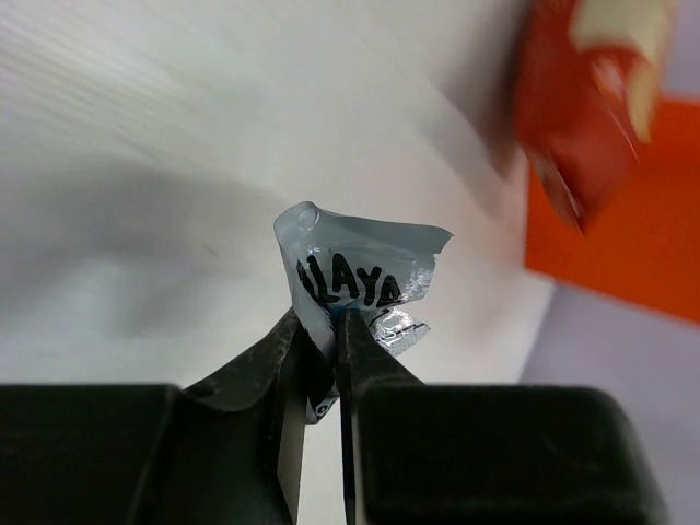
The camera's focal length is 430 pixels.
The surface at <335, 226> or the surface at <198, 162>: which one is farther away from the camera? the surface at <198, 162>
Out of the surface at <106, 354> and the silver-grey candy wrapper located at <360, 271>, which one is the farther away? the surface at <106, 354>
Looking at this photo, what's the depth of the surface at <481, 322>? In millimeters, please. 505 millimeters
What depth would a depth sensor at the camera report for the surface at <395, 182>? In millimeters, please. 267 millimeters
